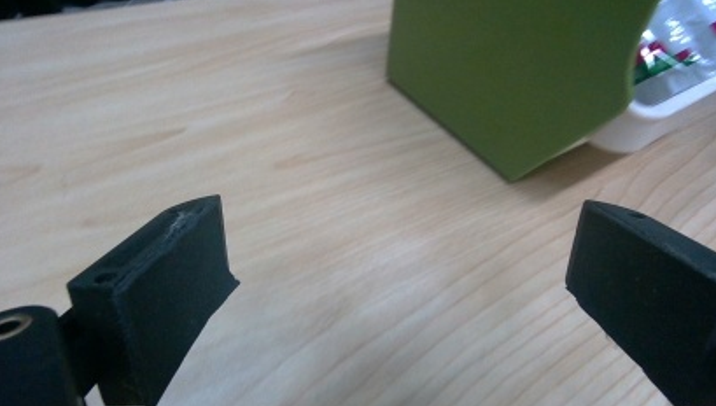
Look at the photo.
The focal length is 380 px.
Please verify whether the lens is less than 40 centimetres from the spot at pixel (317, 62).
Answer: Yes
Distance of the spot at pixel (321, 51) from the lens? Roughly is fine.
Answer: 29 centimetres
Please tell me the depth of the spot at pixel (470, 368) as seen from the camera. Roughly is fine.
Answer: 14 centimetres
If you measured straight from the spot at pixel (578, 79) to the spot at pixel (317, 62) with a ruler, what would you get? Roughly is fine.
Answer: 19 centimetres
